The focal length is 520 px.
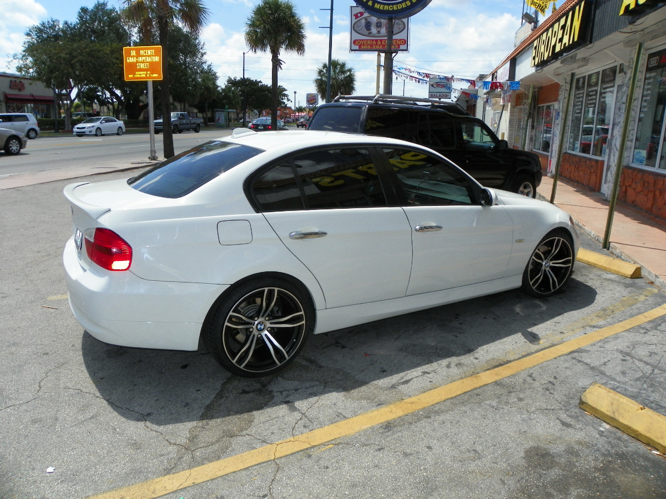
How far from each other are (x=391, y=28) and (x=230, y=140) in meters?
9.97

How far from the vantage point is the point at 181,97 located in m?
59.4

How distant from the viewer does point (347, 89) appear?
2445 inches

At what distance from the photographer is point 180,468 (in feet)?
8.90

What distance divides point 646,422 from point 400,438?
1438 mm

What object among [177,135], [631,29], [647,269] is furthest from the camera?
[177,135]

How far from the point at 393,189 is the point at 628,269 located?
3676mm

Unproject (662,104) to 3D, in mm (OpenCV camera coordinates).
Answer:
(5805, -2562, 9250)

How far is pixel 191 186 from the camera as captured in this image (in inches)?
137

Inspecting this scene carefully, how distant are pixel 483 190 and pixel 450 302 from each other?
3.31ft

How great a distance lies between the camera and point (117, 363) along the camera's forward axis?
150 inches

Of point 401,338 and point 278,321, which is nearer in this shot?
point 278,321

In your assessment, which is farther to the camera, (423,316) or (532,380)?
(423,316)

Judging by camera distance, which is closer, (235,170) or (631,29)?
(235,170)

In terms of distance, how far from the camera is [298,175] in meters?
3.66

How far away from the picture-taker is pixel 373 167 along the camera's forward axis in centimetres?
401

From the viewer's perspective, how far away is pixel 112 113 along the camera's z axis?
238ft

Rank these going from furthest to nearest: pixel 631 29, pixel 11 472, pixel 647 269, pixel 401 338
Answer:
pixel 631 29, pixel 647 269, pixel 401 338, pixel 11 472

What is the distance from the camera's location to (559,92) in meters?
15.9

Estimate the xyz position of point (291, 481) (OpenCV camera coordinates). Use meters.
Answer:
(-0.21, 1.16, 2.63)

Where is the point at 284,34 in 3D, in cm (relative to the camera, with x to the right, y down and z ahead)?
(-284, -1257, 3072)

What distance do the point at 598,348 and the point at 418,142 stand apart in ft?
14.3

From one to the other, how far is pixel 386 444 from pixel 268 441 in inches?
25.8
